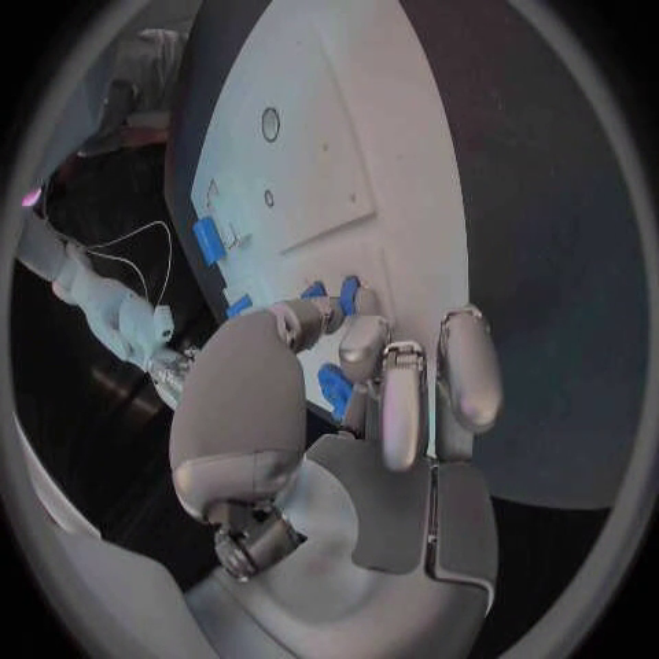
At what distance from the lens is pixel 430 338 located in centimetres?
12.6

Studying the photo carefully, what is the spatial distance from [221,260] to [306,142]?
262mm

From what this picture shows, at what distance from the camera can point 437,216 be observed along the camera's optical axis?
0.282 ft

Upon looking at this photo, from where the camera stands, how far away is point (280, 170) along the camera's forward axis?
122 millimetres

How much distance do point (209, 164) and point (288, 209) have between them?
16.8 centimetres

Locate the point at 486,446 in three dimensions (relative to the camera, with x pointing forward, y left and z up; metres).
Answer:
(0.142, -0.166, -0.102)

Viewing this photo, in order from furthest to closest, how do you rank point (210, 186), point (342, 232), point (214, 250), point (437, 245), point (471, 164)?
point (214, 250)
point (210, 186)
point (342, 232)
point (437, 245)
point (471, 164)

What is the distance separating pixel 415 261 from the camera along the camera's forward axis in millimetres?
107

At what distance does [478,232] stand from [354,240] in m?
0.080

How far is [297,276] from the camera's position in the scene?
0.180m

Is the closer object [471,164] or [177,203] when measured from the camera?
[471,164]

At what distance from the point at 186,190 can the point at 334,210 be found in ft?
1.213

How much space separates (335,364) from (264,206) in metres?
0.160

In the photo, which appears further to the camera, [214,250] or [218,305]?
[218,305]

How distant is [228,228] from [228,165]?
59 millimetres

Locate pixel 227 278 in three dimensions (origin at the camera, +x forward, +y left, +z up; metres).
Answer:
(0.309, 0.195, 0.076)

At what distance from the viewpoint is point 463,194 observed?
73 mm

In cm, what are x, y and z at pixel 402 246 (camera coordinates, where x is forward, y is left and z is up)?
(10.7, -4.4, 4.2)

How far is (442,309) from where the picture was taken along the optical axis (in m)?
0.109

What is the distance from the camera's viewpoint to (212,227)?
23.7 cm

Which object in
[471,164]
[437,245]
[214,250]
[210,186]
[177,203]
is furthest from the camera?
[177,203]

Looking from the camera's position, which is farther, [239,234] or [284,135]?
[239,234]

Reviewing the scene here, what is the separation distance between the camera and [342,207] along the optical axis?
0.363 ft
